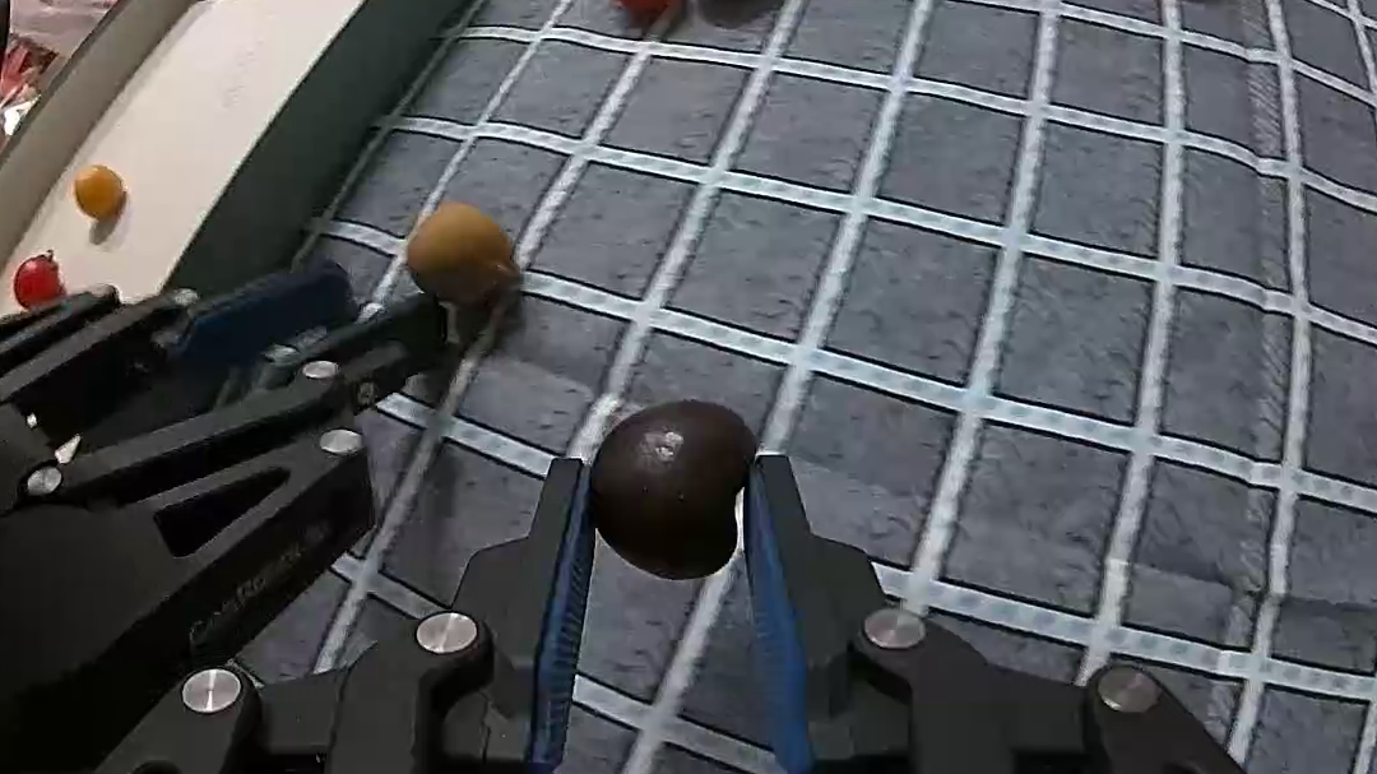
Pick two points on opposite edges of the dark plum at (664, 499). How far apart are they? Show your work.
Physical size ≈ 2.7 cm
Edge pixels: (649, 573), (685, 400)
Apparent size = sqrt((685 - 649)^2 + (573 - 400)^2) = 177 px
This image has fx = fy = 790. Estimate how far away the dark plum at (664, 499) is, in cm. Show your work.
Depth = focal length * physical size / apparent size = 790 * 2.7 / 177 = 12.1 cm
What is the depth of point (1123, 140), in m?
0.18
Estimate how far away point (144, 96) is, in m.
0.31
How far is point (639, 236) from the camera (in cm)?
20.0
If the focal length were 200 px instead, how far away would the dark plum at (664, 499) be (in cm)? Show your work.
Depth = focal length * physical size / apparent size = 200 * 2.7 / 177 = 3.1 cm
